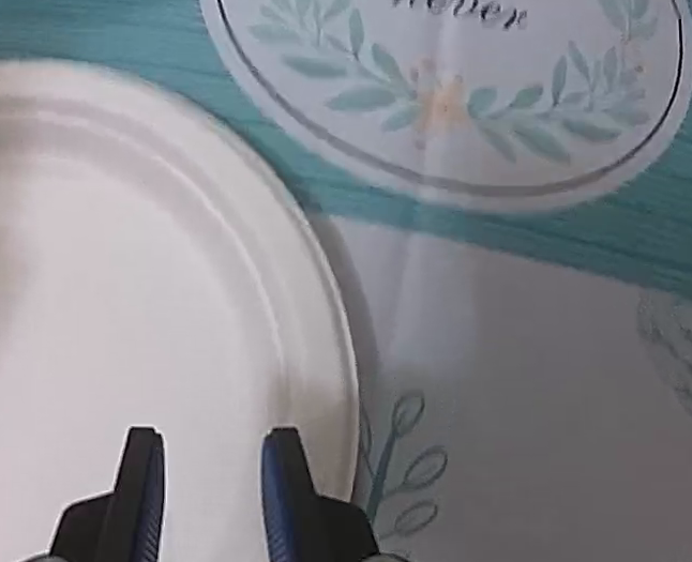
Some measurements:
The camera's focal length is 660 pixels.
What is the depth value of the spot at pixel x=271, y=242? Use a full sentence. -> Along the camera's viewing axis, the spot at pixel x=271, y=242 is 181 millimeters out.
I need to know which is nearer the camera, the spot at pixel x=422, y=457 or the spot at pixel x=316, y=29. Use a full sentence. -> Weighing the spot at pixel x=422, y=457 against the spot at pixel x=316, y=29 for camera distance, the nearer is the spot at pixel x=422, y=457.
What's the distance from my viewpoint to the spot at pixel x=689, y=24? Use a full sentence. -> The camera sees the spot at pixel x=689, y=24 at a depth of 235 millimeters.
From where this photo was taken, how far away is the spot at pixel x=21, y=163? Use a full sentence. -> The spot at pixel x=21, y=163 appears at a camera distance of 196 millimeters.
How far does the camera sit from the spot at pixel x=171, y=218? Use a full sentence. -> The z-distance from the camera to the spot at pixel x=171, y=218 is 195 millimeters.
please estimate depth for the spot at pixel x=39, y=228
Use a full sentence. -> Relative to the camera, the spot at pixel x=39, y=228 sits at a depth of 193 millimeters.
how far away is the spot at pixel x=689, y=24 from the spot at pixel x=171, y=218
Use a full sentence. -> The spot at pixel x=689, y=24 lies at a distance from the spot at pixel x=171, y=218 of about 224 millimeters.
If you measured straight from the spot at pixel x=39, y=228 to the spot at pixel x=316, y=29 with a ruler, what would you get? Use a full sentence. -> The segment joining the spot at pixel x=39, y=228 and the spot at pixel x=316, y=29 has a length of 118 millimeters.
